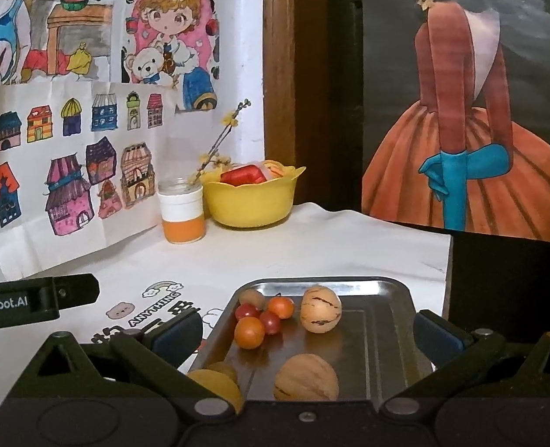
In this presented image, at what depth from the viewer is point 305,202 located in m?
0.724

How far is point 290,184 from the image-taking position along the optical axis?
0.596 metres

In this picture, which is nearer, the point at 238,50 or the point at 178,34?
the point at 178,34

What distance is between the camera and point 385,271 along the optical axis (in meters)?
0.430

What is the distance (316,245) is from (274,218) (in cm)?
11.1

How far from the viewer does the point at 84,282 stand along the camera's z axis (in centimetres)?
17.3

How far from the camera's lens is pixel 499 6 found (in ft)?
1.810

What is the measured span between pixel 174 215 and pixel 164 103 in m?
0.207

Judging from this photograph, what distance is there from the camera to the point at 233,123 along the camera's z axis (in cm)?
55.7

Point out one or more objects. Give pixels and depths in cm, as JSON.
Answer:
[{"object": "yellow fruit", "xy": [217, 385], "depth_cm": 19.2}, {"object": "steel tray", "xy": [374, 289], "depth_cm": 36.6}, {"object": "yellow bowl", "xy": [254, 199], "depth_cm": 56.7}]

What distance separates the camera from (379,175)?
0.855 meters

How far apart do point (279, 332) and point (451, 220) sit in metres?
0.681

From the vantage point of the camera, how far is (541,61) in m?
0.547

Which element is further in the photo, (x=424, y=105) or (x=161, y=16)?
(x=424, y=105)

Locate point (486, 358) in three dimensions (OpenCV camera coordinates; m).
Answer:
(0.052, 0.034, 0.064)

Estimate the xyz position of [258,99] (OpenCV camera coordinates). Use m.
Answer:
(-0.043, -0.288, 0.723)

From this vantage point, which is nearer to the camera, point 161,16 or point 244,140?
point 161,16

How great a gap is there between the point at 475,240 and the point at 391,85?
479 millimetres
